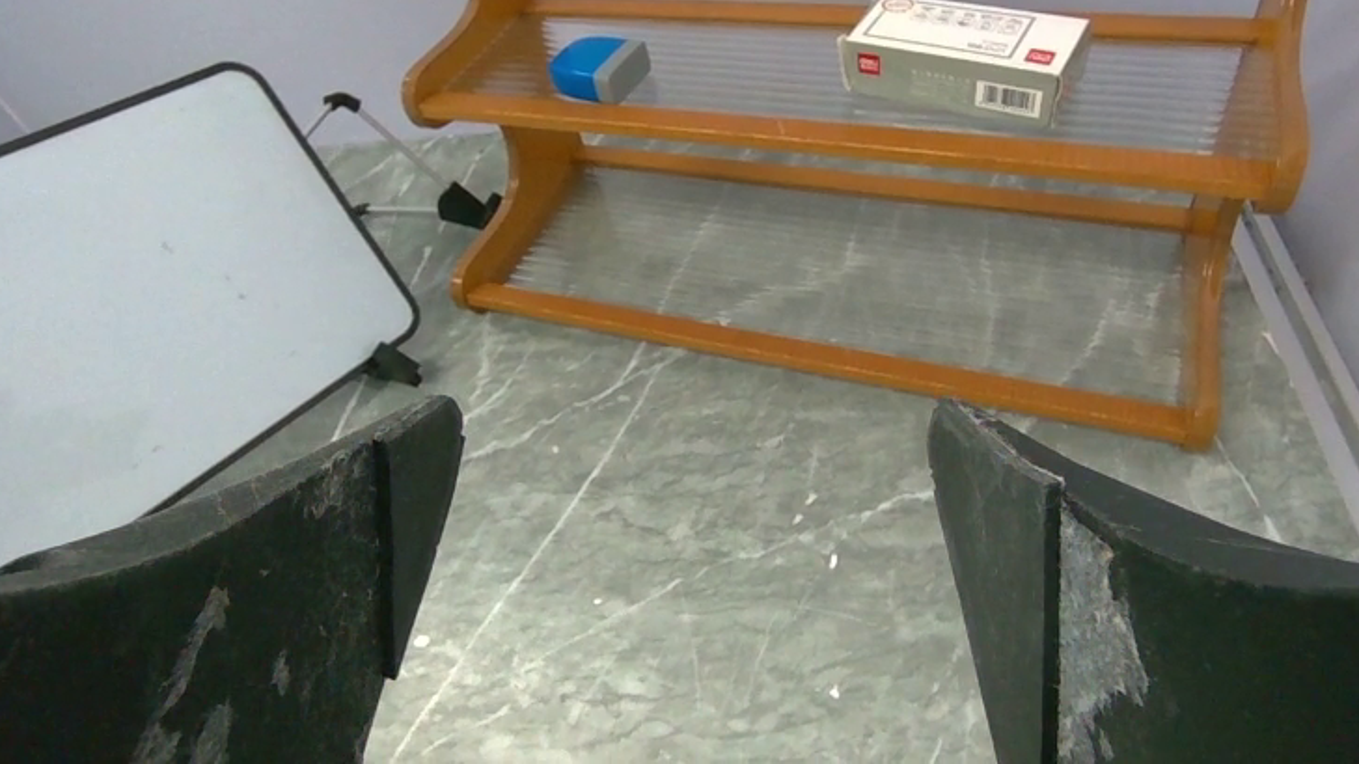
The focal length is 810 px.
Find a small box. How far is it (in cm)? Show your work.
Pixel: (975, 60)
Endpoints: (839, 43), (1077, 75)
Size in pixels = √((1077 − 839)² + (75 − 43)²) = 240 px
Actual size ≈ 12.0 cm
Depth = focal length × actual size / size in pixels = 810 × 12.0 / 240 = 40.5 cm
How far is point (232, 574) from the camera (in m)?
0.082
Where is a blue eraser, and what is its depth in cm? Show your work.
Pixel: (603, 64)
Endpoints: (550, 63), (648, 74)
Size in pixels = √((648 − 550)² + (74 − 63)²) = 99 px
Actual size ≈ 5.9 cm
Depth = focal length × actual size / size in pixels = 810 × 5.9 / 99 = 48.3 cm
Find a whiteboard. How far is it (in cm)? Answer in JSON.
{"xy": [164, 289], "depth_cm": 51.7}
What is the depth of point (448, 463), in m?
0.145
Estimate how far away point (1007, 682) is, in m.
0.109
